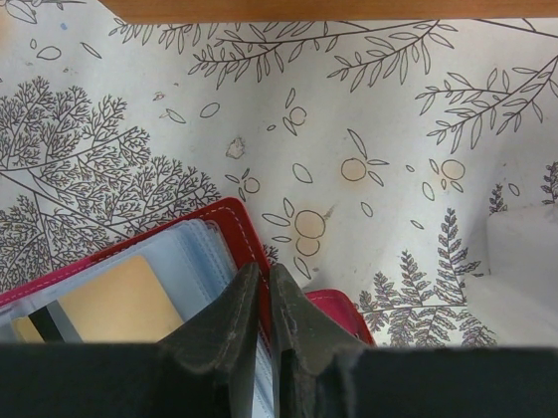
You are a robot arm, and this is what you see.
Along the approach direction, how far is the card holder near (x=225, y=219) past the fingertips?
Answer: 16 mm
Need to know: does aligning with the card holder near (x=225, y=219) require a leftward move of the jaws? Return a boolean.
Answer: true
